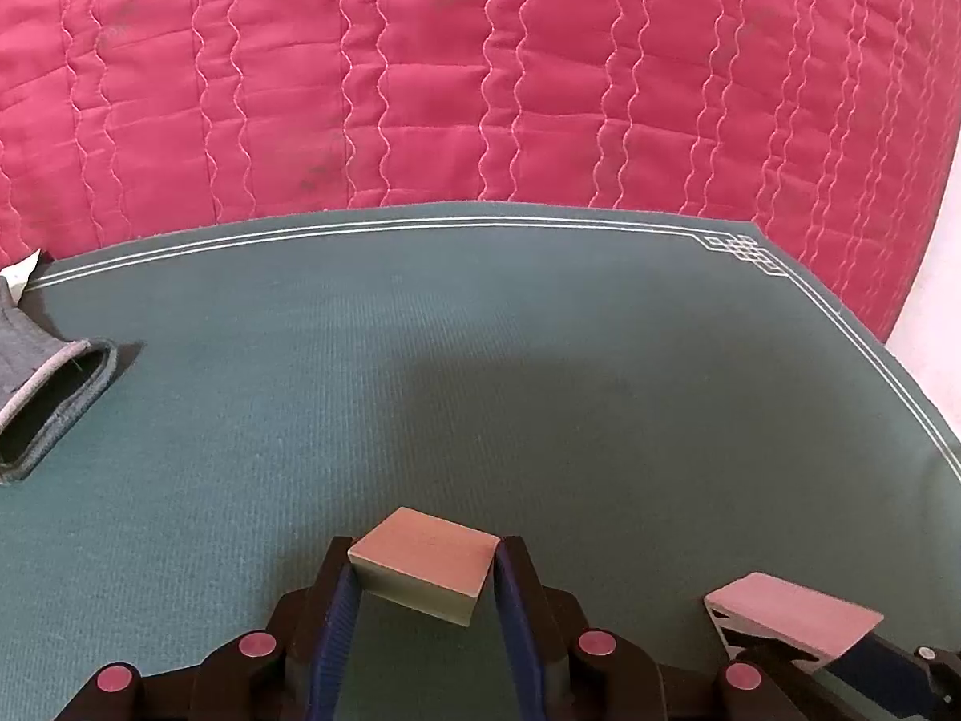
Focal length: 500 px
Operator: Which is the closer of the two, the grey glove or the quilted pink bedspread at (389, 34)?
Robot: the grey glove
Operator: How far from the quilted pink bedspread is the flat rectangular block at (421, 564)? Answer in centimeters. No need to be exact. Don't use digits.
Robot: thirty-two centimetres
Operator: What gripper opening do I need for the flat rectangular block? Answer in centimeters. No need to be exact. Don't use digits.
Robot: three centimetres
Operator: When you look at this picture and think about how far things are from the camera, which would you say is nearer, the flat rectangular block or the green mat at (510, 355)?
Robot: the flat rectangular block
Operator: What is the distance between the green mat and the grey glove at (9, 379), measured point to point? Answer in centimeters. No need to be exact. Don't use digits.
Robot: twenty-four centimetres
